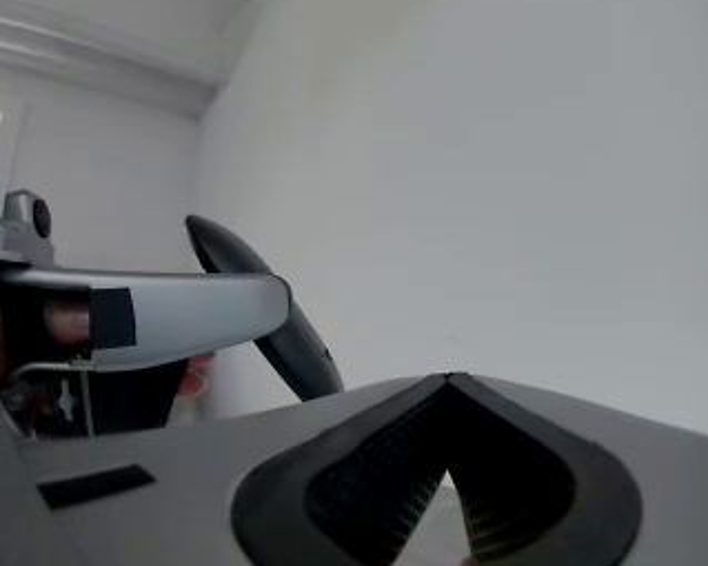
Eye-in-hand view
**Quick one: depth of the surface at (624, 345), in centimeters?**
32.9 cm.

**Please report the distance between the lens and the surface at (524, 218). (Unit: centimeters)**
42.0 cm.

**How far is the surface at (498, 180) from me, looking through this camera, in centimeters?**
44.6 cm.

